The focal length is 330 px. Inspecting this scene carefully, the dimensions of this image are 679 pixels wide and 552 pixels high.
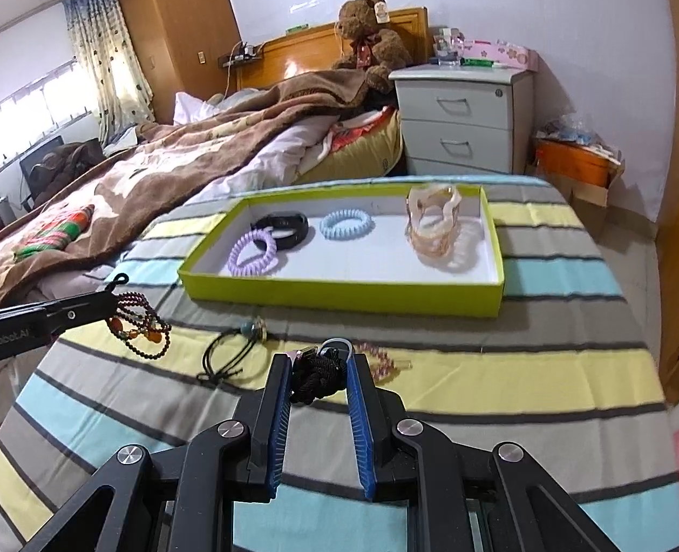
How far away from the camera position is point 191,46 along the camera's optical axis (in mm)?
1649

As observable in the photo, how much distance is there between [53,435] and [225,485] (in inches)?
10.84

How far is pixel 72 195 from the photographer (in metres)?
1.30

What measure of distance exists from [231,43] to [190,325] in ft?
7.77

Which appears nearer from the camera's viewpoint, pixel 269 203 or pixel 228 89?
pixel 269 203

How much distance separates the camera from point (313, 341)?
0.776 feet

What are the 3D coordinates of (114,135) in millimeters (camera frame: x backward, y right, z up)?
(-2016, -1760, 1135)

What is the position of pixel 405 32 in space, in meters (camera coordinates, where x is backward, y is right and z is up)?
(-1.102, 0.294, 1.019)

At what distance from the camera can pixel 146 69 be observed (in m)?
1.92

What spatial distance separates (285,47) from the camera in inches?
62.47

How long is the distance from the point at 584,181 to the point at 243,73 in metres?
2.09

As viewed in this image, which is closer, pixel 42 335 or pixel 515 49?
pixel 42 335

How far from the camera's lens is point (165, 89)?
1.89 meters

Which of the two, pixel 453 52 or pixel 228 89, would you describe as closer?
pixel 453 52

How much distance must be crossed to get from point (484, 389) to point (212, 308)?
9.13 inches

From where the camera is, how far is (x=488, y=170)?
0.93 m

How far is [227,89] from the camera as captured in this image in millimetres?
1947

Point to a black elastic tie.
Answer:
(232,356)
